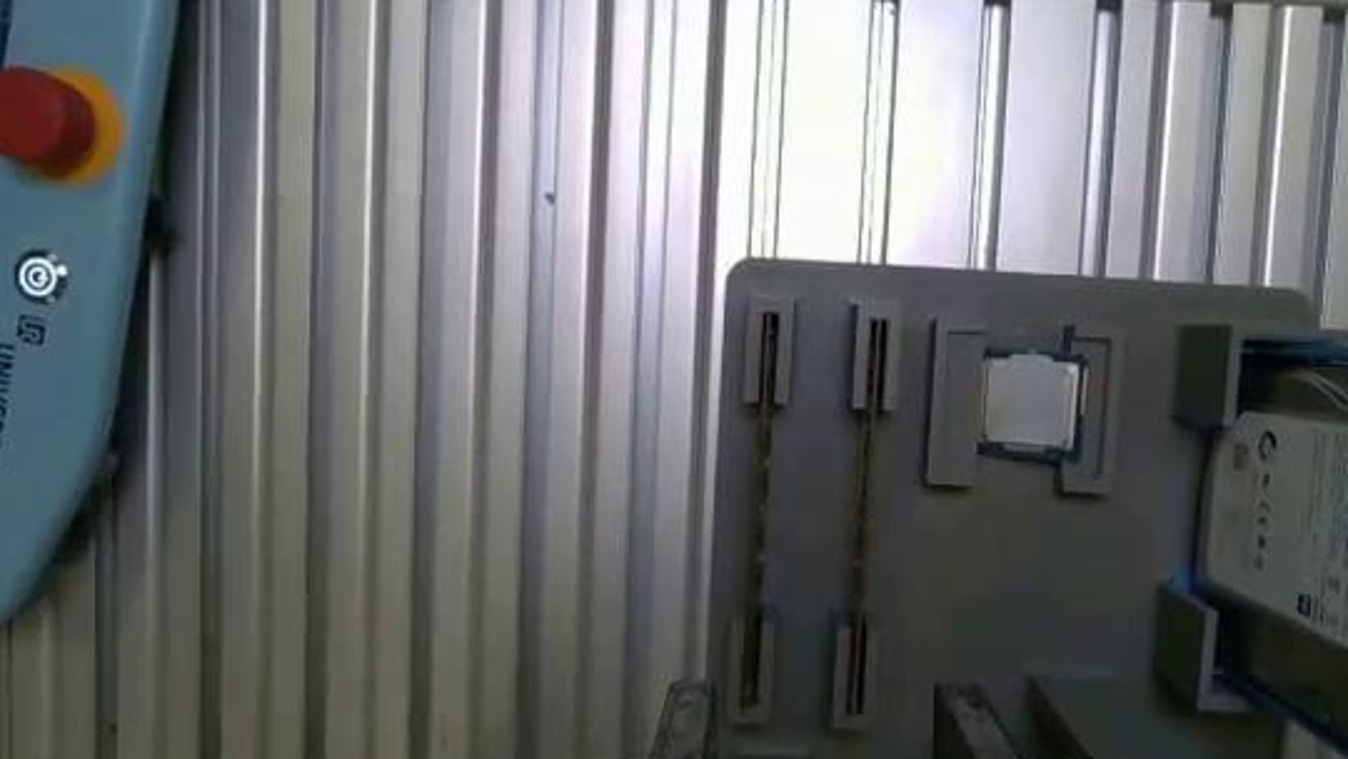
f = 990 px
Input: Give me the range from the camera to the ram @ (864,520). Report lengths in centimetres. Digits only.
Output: 34.7
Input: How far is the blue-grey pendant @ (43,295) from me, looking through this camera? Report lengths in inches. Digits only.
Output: 12.6
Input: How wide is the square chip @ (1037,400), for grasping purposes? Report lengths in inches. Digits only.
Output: 1.3
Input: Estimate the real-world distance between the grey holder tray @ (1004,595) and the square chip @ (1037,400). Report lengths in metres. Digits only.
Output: 0.071
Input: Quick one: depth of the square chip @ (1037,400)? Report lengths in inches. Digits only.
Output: 13.3
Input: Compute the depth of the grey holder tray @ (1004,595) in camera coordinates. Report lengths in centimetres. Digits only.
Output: 35.1
